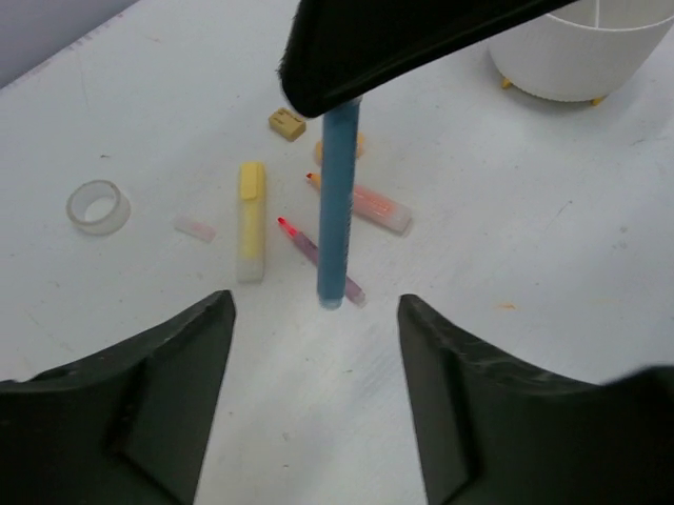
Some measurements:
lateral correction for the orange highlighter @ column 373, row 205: Right
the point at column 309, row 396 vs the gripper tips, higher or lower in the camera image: Lower
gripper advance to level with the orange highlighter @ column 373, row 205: 18.3 cm
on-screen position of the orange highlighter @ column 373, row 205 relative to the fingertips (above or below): Above
